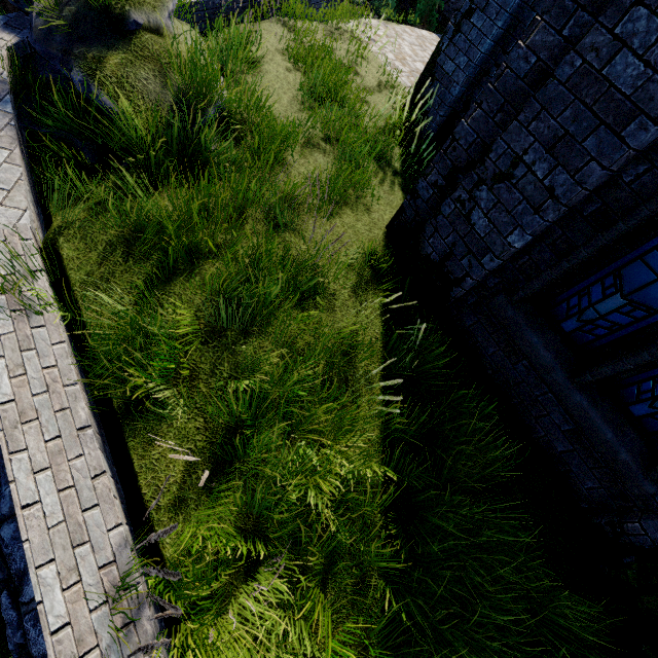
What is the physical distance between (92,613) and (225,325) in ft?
7.20

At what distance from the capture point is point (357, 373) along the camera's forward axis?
11.7ft

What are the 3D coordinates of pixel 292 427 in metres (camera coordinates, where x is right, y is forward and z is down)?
(-0.33, 2.95, 0.88)

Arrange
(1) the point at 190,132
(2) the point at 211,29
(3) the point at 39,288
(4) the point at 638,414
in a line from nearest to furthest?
(3) the point at 39,288, (4) the point at 638,414, (1) the point at 190,132, (2) the point at 211,29

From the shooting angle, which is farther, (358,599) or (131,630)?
(358,599)

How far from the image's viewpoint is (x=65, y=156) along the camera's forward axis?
12.1 ft

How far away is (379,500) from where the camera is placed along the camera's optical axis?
2.99 meters

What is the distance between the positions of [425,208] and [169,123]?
336 centimetres

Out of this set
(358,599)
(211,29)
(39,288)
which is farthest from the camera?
(211,29)

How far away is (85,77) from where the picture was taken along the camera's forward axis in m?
3.69

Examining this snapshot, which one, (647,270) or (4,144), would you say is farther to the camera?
(4,144)

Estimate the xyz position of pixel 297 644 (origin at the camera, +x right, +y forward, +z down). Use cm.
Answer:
(-22, 229, 220)

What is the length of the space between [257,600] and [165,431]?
146cm

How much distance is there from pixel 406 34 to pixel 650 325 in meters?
12.9

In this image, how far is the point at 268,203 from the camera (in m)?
3.98

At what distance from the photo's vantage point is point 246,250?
3539 millimetres

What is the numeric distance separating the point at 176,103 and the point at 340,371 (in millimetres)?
3893

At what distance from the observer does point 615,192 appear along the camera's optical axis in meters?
2.85

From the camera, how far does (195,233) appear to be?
10.7 ft

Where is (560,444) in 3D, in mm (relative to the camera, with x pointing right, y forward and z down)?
(2684, 3809, 1339)

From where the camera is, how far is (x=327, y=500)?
112 inches

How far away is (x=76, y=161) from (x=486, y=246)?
486 centimetres

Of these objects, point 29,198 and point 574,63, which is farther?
point 29,198
